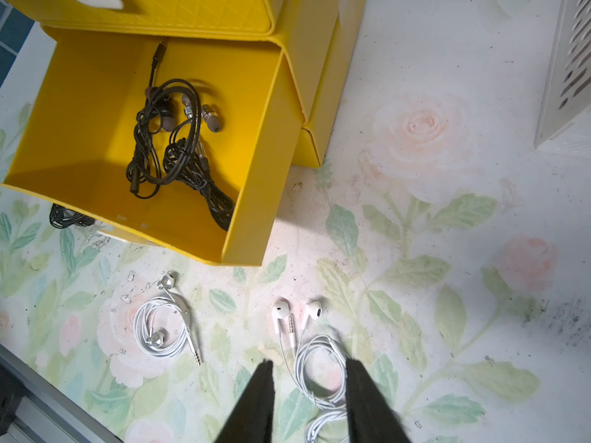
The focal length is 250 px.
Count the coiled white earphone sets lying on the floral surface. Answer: There are two coiled white earphone sets.
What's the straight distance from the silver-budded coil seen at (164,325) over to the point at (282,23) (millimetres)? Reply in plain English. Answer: Estimated: 289 mm.
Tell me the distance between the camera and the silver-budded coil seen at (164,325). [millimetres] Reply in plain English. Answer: I'd say 280 mm.
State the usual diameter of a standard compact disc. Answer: A standard compact disc is 12 centimetres in diameter.
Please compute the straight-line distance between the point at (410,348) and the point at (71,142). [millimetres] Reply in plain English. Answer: It's about 335 mm.
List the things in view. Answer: Yellow bins, black earphones, white earphones, floral surface, white perforated object, gripper fingers
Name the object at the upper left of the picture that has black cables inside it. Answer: A yellow open bin
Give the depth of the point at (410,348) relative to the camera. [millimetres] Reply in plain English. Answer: 217 mm, roughly.
